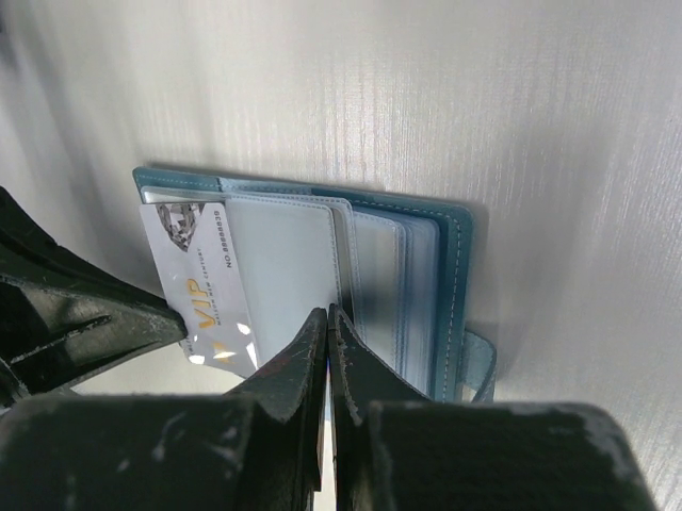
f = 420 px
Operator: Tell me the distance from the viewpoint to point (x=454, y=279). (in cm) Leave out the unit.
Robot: 12.7
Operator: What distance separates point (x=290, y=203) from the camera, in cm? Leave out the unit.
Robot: 14.6
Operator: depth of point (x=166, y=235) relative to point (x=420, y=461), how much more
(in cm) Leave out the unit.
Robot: 15.7
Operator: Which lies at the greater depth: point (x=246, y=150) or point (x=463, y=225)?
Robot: point (x=246, y=150)
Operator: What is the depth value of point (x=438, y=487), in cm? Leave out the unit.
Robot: 3.0
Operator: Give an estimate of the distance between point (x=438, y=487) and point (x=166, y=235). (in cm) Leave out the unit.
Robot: 18.2
